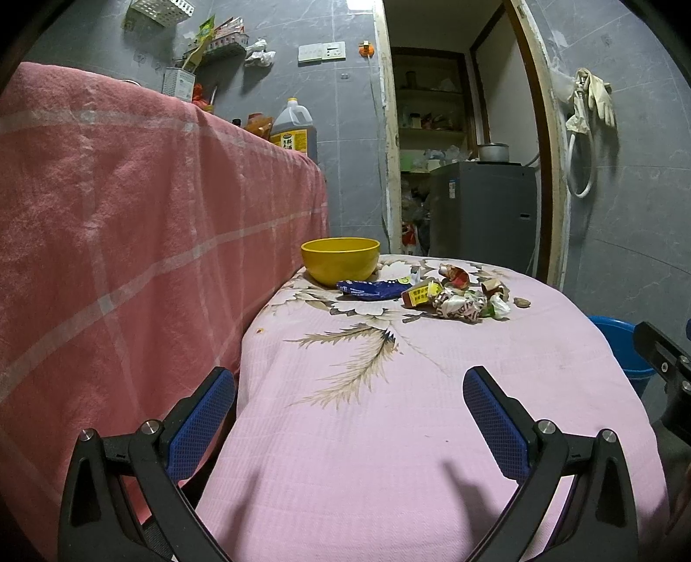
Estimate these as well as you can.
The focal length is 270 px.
farther of the pink checked towel at 128,216 and the flattened blue packet at 372,289 ... The flattened blue packet.
depth at the spot at 492,262 ... 122 cm.
distance the flattened blue packet at 372,289 to the pink checked towel at 128,216 ... 32 cm.
nearer of the spot at 509,146 and the spot at 355,395 ... The spot at 355,395.
